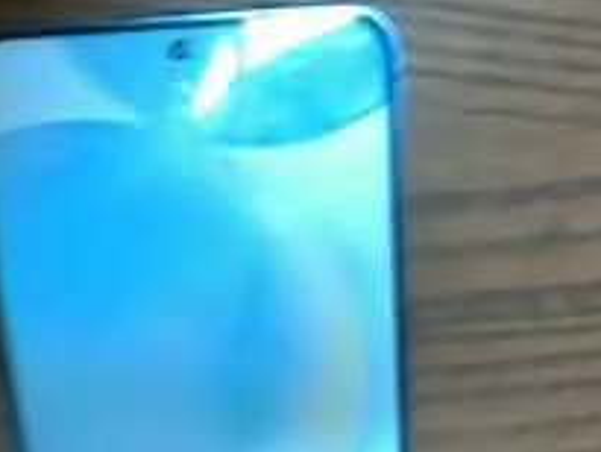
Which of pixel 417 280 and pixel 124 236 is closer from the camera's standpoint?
pixel 124 236

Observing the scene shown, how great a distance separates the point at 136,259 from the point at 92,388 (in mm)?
26

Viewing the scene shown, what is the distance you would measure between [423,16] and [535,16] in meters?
0.022

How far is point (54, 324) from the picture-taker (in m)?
0.169

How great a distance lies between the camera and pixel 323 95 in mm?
168

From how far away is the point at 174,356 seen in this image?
0.174 meters

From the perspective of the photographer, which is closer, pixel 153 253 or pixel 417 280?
pixel 153 253

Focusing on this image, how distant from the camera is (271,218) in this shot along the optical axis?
0.172 metres

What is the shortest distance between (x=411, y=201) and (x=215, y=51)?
0.049m

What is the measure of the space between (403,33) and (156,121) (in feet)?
0.160

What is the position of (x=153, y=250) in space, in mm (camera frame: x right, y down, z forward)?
(-26, 5, 169)

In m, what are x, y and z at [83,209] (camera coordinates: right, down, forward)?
(-0.037, -0.002, 0.166)

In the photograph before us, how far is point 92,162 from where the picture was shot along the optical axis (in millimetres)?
165

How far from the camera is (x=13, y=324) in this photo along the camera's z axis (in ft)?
0.553

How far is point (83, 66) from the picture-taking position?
161 mm

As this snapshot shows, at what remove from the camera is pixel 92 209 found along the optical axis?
0.166 metres

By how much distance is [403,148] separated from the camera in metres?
0.184

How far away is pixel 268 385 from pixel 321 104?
53 millimetres

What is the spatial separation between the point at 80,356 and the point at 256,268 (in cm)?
3.5

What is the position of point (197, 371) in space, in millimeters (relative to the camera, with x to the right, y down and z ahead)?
(-19, 27, 176)
